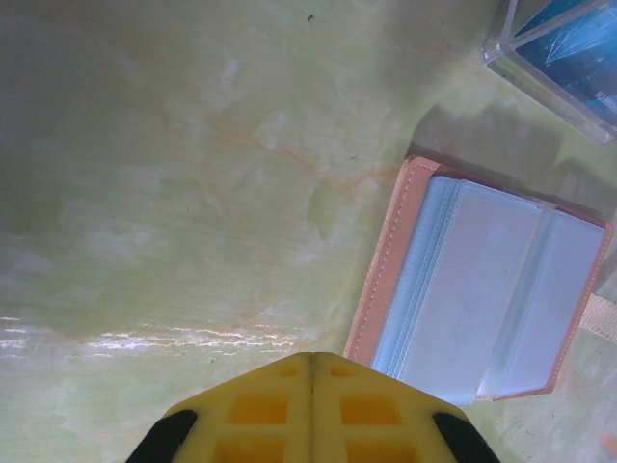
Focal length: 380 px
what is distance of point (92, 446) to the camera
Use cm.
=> Approx. 11.0 centimeters.
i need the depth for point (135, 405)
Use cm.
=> Approx. 11.3 centimeters.
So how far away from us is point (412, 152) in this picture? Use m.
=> Approx. 0.138 meters.
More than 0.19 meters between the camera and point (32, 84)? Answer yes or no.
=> No.
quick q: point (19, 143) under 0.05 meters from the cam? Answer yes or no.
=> No.
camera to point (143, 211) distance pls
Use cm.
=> Approx. 10.1 centimeters.
